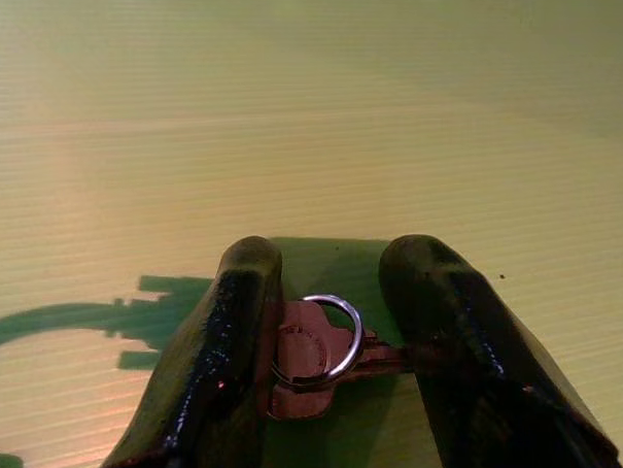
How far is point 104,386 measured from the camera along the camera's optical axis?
0.283 feet

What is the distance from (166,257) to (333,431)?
0.183 feet

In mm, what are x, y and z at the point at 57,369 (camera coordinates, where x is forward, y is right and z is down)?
(87, -54, 29)

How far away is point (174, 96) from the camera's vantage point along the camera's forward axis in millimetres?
127

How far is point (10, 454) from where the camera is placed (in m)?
0.080

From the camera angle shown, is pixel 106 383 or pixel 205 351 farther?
pixel 106 383

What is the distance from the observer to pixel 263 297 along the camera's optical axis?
78 mm

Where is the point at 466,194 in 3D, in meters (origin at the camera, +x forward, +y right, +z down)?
(0.127, 0.047, -0.012)

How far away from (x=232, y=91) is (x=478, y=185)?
84mm

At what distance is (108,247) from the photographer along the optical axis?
101 millimetres

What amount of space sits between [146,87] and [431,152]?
93 millimetres

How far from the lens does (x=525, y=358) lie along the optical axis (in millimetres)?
62

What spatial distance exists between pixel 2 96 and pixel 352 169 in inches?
4.09

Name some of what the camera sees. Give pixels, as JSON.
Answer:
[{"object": "ring", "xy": [320, 338]}]

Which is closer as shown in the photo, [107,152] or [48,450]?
[48,450]

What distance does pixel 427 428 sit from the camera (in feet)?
0.287

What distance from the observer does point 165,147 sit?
118mm

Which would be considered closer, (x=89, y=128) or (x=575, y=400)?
(x=575, y=400)
